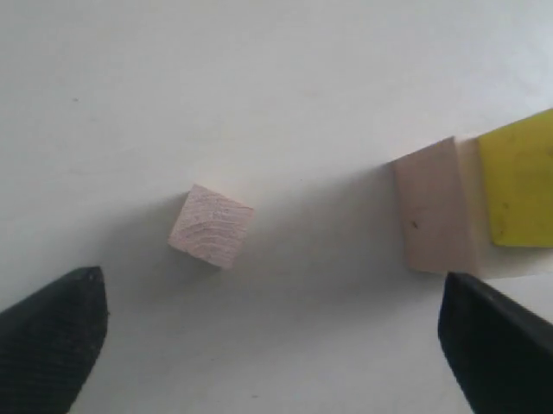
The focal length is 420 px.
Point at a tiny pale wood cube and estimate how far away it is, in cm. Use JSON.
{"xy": [208, 232], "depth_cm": 23.7}
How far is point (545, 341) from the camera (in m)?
0.083
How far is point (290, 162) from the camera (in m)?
0.292
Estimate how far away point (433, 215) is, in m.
0.259
